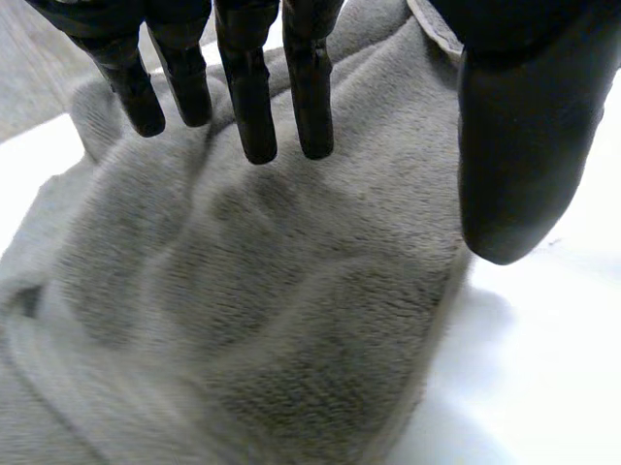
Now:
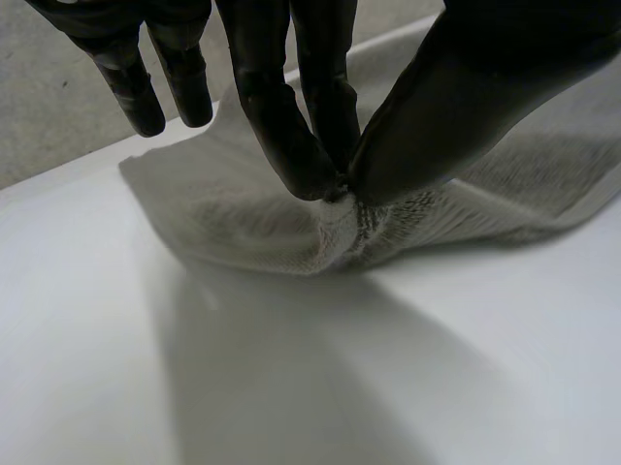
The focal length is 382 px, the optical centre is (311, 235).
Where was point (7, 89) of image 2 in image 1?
out of view
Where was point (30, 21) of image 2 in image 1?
out of view
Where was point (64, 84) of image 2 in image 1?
out of view
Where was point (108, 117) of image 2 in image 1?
out of view
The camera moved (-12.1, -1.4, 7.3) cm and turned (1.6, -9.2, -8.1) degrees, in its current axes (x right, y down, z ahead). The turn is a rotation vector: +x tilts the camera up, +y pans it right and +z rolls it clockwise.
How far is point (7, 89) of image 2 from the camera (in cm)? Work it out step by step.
Match in image 1: out of view, so can't triangulate
Estimated depth: about 51.8 cm
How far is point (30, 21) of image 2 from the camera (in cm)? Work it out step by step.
Match in image 1: out of view, so can't triangulate
Estimated depth: about 50.4 cm
